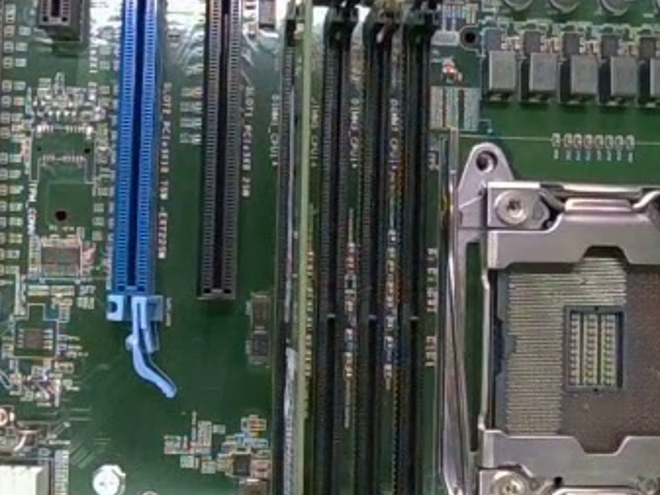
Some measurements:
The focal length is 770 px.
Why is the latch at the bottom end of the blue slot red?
The latch isn't red; it is light blue.
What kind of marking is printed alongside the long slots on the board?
Small white lettering
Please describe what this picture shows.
It shows a close-up of a green computer circuit board with long slots on it and an open metal-framed processor socket on the right.
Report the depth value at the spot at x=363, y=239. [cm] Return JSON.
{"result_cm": 19.5}
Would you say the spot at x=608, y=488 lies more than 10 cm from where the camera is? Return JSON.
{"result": true}
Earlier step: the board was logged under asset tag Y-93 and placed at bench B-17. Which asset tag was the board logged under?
Y-93
